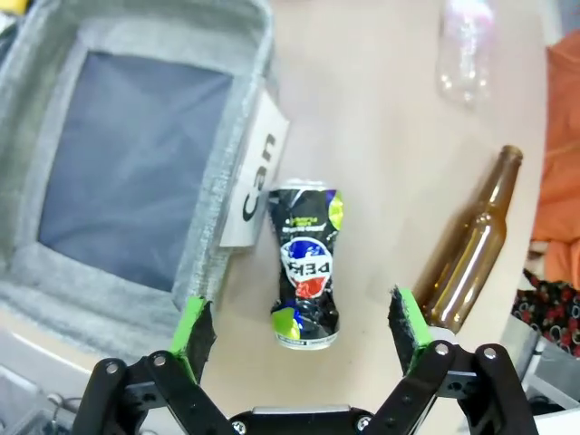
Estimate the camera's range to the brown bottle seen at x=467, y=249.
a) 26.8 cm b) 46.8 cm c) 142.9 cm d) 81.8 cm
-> a) 26.8 cm
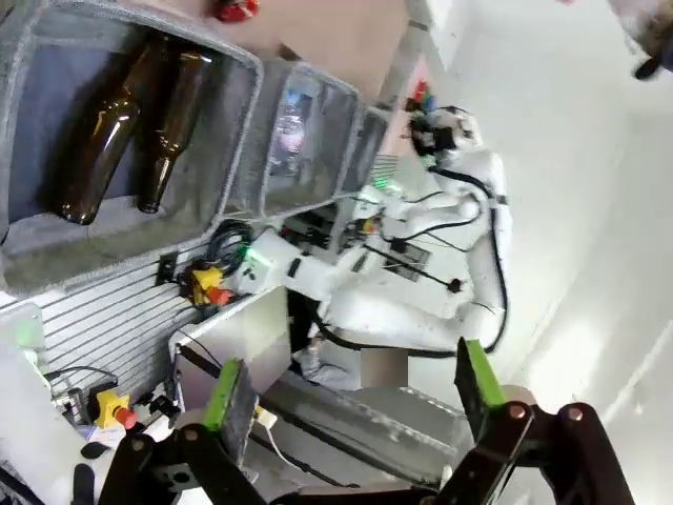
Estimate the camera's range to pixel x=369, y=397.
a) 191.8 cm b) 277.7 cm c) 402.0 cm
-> c) 402.0 cm
